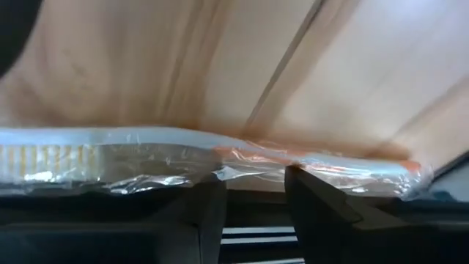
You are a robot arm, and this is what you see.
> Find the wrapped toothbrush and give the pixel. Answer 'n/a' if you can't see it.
<212, 163>
